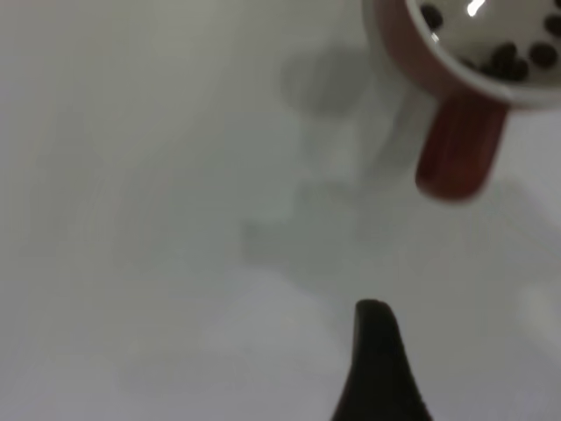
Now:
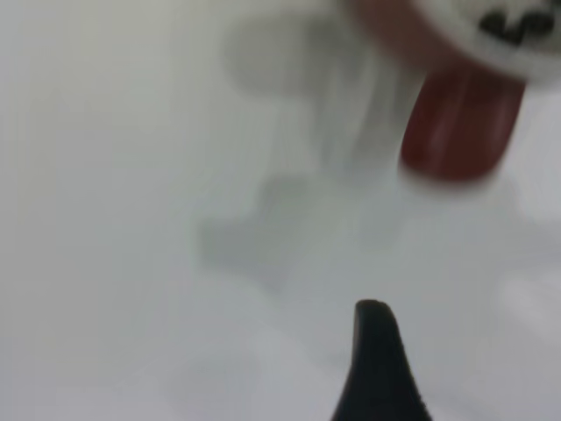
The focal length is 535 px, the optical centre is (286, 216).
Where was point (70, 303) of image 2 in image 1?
[188, 14]
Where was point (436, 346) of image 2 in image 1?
[522, 166]
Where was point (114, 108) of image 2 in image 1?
out of view
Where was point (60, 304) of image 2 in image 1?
[179, 12]
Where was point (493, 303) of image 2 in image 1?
out of view
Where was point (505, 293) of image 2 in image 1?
out of view
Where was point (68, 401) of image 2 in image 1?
[149, 117]
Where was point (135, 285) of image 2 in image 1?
[256, 13]
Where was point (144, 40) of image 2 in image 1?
out of view
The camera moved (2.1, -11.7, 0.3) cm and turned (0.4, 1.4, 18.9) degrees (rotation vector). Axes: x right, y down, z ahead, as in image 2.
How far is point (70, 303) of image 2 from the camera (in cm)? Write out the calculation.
Match in image 1: (188, 14)
Lens distortion: small
Without the rotation = (188, 14) rotated by (-0.4, -1.4, -18.9) degrees = (115, 62)
Disparity in y = 62 - 303 = -241 px
Pixels from centre = 62 - 216 = -154 px
Depth = (focal length · move down - pixels from centre · move ahead) / disparity = (535 · (-11.7) - (-154) · 0.3) / (-241) = (-6259.5 - (-46.2)) / (-241) = -6213.3 / (-241) = 25.8 cm
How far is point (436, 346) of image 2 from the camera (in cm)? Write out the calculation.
Match in image 1: (522, 166)
Lens distortion: small
Without the rotation = (522, 166) rotated by (-0.4, -1.4, -18.9) degrees = (479, 99)
Disparity in y = 99 - 346 = -247 px
Pixels from centre = 99 - 216 = -117 px
Depth = (focal length · move down - pixels from centre · move ahead) / disparity = (535 · (-11.7) - (-117) · 0.3) / (-247) = (-6259.5 - (-35.1)) / (-247) = -6224.4 / (-247) = 25.2 cm
